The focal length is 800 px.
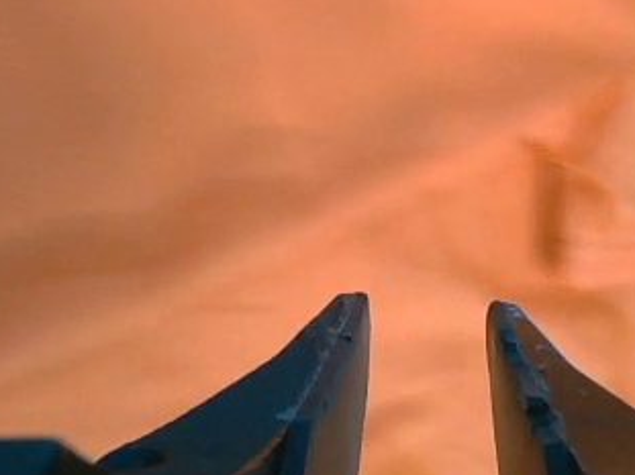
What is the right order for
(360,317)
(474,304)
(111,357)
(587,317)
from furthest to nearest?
(587,317), (474,304), (111,357), (360,317)

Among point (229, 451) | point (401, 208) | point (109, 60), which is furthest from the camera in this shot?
point (401, 208)

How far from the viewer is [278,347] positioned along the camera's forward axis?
0.225 m

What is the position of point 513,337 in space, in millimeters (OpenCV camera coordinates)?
(30, 15, 119)

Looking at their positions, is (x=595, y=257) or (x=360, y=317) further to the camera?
(x=595, y=257)

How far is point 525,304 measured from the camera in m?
0.260

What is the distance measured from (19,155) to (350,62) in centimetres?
8.1

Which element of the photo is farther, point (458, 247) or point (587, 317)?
point (587, 317)

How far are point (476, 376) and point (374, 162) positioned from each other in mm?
87

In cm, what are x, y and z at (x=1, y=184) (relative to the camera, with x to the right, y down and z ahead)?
(-6.8, -1.2, 18.4)

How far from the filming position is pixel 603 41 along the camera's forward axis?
234 millimetres

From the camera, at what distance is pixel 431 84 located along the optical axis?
0.714 ft

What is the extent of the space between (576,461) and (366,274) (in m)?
0.157

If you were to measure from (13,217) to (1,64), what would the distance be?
1.32 inches

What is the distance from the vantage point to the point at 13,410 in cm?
20.1

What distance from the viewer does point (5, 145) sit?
0.182m

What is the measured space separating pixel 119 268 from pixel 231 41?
0.060 m

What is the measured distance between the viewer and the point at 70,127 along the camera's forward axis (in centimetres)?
18.6

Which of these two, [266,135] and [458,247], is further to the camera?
[458,247]

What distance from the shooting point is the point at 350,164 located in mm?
216

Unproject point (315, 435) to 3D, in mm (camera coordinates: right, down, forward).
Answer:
(0, 21, 85)

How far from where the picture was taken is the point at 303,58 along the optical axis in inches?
7.92
